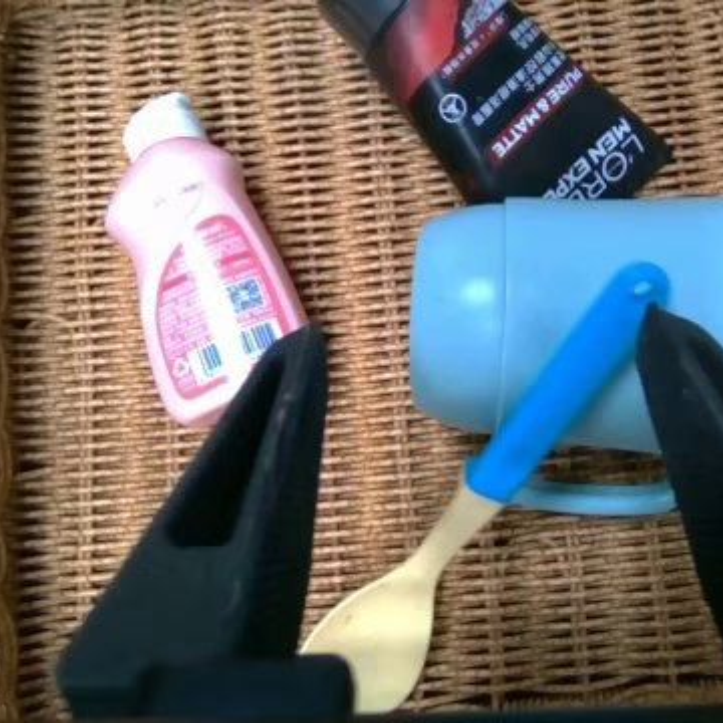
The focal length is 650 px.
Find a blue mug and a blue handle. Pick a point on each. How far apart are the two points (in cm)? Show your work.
Blue mug: pixel (519, 260), depth ≈ 17.3 cm
Blue handle: pixel (595, 350), depth ≈ 16.4 cm
Gap across the image ≈ 3.0 cm
Depth gap = 17.3 − 16.4 = 0.9 cm
Total distance = √(gap across the image² + depth gap²) = √(3.0² + 0.9²) = 3.1 cm
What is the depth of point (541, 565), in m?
0.232
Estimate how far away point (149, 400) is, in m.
0.246
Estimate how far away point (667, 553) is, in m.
0.233
